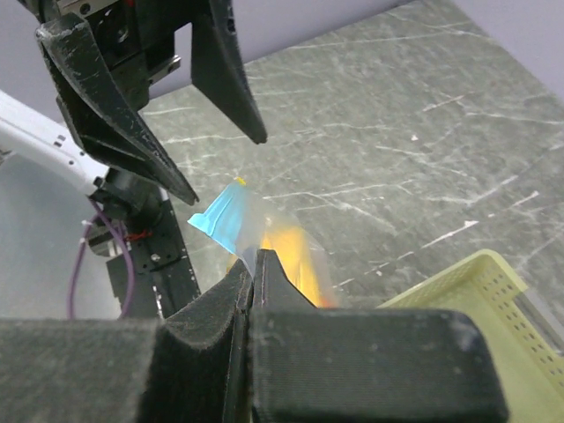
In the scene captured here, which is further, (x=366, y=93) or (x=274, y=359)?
(x=366, y=93)

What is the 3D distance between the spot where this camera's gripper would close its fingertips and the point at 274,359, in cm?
11.7

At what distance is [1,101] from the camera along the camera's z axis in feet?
1.451

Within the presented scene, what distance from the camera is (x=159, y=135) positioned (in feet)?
2.394

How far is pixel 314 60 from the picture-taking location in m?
0.784

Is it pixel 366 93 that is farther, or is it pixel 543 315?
pixel 366 93

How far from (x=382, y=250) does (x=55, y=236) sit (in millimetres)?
543

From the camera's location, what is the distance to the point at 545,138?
64.8cm

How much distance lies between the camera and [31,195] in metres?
0.688

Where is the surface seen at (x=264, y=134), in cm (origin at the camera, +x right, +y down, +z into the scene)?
(-1.3, -5.6, 27.9)

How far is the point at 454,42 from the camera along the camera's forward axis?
2.526ft

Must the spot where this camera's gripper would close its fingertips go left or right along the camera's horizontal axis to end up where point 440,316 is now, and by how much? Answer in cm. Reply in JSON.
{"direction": "right", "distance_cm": 2.3}

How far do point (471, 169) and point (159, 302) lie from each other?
0.542 metres

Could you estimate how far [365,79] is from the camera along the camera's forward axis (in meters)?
0.745

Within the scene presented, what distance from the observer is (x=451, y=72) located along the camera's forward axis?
2.409 ft

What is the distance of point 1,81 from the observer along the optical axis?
651 millimetres

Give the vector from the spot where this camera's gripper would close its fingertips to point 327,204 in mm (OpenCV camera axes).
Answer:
(82, -30, 479)

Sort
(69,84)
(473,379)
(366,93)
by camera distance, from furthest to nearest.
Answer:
(366,93) → (69,84) → (473,379)

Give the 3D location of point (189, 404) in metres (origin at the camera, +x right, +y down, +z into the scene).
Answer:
(-0.011, 0.024, 0.047)

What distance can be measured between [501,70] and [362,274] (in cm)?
49.5

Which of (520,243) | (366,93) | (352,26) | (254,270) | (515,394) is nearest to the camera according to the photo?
(254,270)

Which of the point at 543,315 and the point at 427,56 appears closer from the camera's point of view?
the point at 543,315

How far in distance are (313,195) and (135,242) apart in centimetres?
30.0

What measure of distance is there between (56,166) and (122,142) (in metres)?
0.309

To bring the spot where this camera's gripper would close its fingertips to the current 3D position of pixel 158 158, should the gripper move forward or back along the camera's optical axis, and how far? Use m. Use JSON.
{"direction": "forward", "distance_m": 0.078}

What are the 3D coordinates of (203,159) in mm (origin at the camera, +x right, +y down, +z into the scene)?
(-143, -95, 693)

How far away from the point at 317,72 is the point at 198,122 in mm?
258
